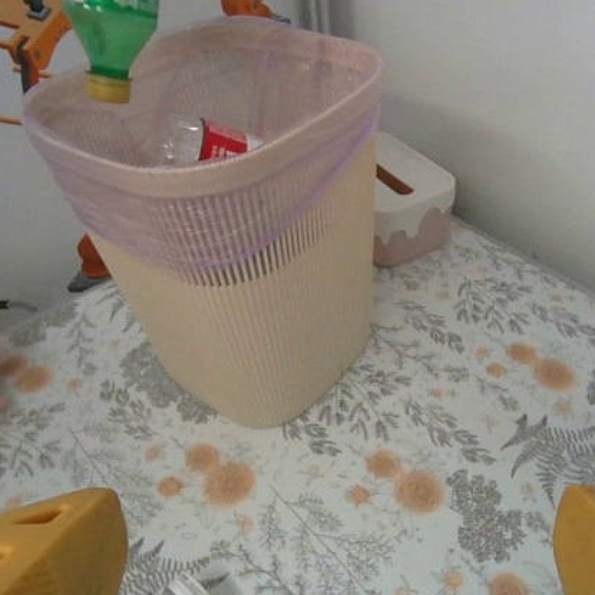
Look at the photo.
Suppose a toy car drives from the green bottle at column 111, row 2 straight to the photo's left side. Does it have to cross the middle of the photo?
No.
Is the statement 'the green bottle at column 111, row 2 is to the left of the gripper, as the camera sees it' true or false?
True.
